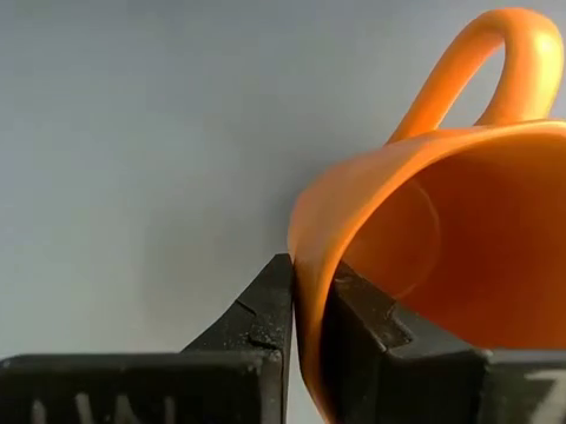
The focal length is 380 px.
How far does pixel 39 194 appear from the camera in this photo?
7.03 inches

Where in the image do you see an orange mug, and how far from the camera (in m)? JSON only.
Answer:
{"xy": [479, 237], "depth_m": 0.125}

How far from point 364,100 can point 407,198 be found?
0.215 ft

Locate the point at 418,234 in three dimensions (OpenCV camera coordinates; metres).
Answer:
(0.051, 0.009, 0.144)

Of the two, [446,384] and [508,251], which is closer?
[446,384]

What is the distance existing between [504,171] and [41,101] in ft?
0.636

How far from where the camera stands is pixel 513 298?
111 millimetres

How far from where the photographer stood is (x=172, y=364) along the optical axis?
0.109 feet

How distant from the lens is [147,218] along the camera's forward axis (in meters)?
0.182

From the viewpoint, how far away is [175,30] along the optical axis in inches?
7.17

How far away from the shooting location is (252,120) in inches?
7.24

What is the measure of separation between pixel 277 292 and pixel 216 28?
151mm

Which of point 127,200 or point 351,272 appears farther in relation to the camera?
point 127,200

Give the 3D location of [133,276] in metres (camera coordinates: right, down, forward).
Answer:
(-0.071, 0.031, 0.181)

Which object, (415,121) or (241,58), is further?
(241,58)

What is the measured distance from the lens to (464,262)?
5.14 inches

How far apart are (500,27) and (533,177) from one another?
36 mm

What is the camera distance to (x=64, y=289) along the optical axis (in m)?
0.179
